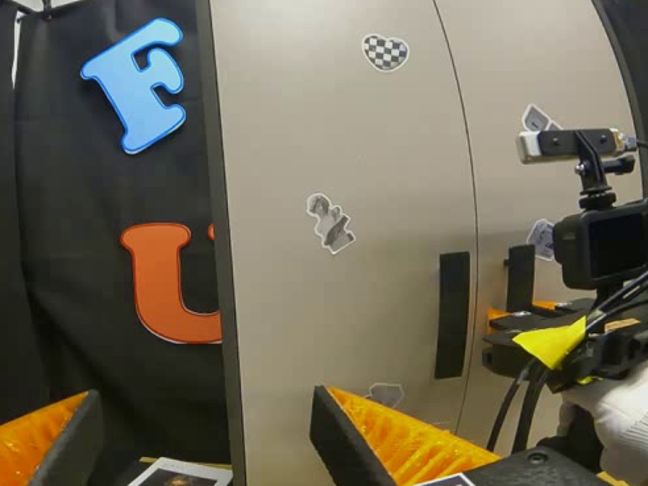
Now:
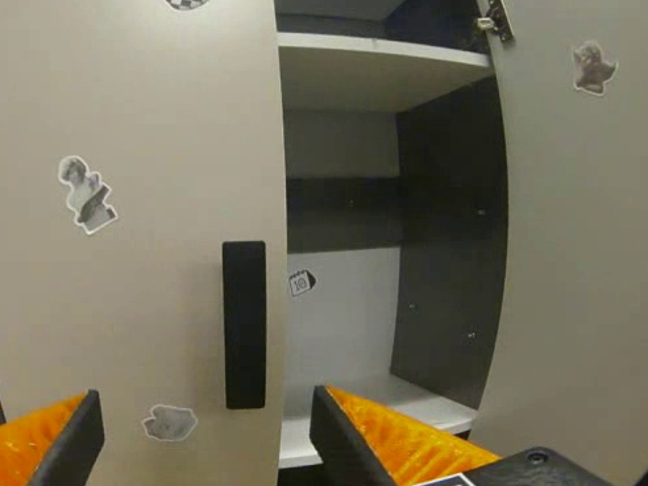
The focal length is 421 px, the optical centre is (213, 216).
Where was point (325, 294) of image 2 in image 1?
hidden
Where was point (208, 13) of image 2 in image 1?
[406, 72]
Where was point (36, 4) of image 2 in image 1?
[260, 63]
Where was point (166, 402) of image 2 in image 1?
[384, 385]
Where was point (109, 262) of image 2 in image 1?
[350, 276]
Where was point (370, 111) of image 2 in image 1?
hidden
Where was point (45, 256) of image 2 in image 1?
[297, 274]
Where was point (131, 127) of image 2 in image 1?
[362, 169]
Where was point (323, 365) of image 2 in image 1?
hidden
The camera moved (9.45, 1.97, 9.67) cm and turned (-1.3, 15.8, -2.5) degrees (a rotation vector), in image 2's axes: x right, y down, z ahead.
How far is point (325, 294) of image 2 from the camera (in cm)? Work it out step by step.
Match in image 1: hidden, so can't triangulate
Depth by eye ≈ 60.5 cm
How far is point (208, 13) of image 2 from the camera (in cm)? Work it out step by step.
Match in image 1: (406, 72)
Lens distortion: too large to triangulate
Depth by eye ≈ 30.0 cm
